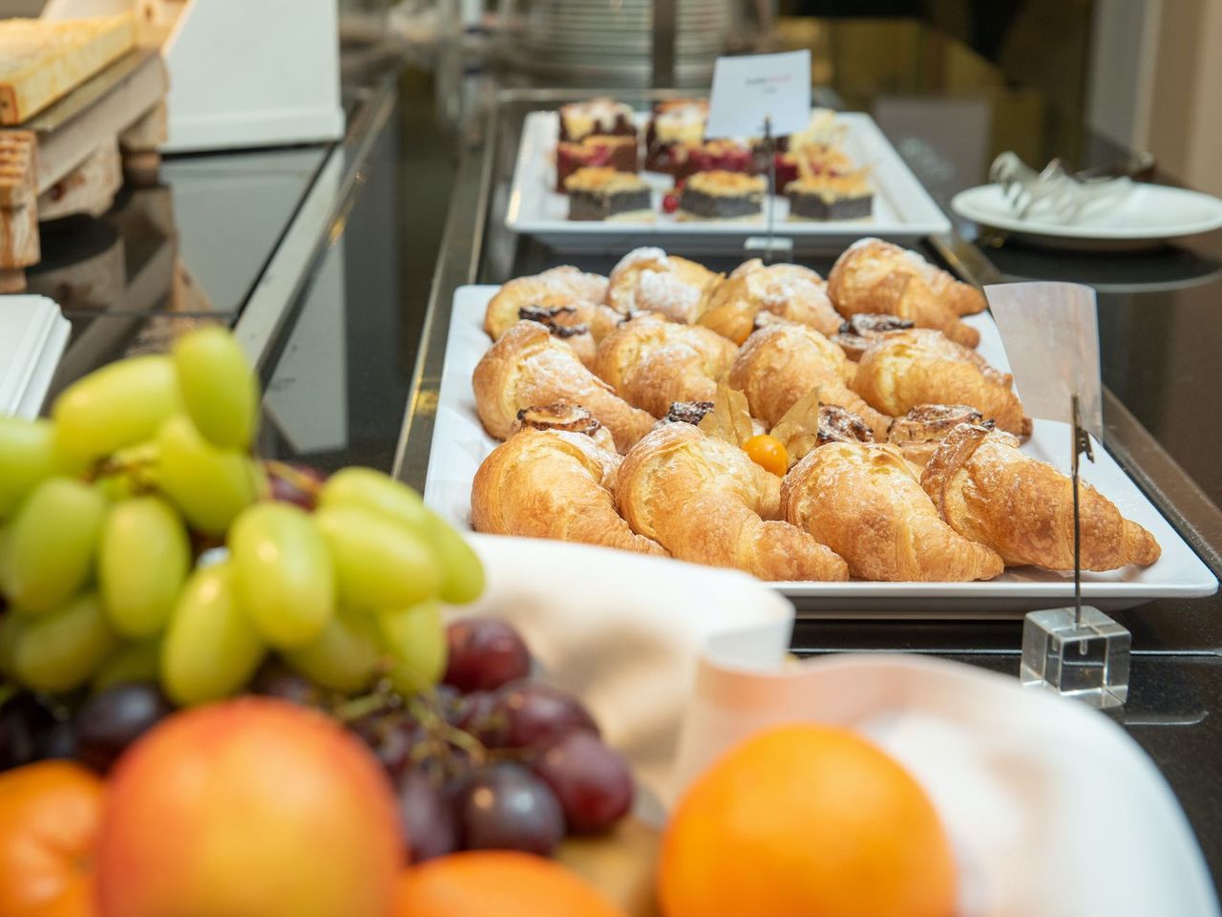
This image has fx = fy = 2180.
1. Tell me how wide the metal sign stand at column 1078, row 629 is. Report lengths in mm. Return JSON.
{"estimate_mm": 44}
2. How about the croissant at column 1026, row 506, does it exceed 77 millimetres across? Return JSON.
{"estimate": false}
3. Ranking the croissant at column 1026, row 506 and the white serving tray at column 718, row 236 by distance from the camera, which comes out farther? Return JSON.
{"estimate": "white serving tray"}
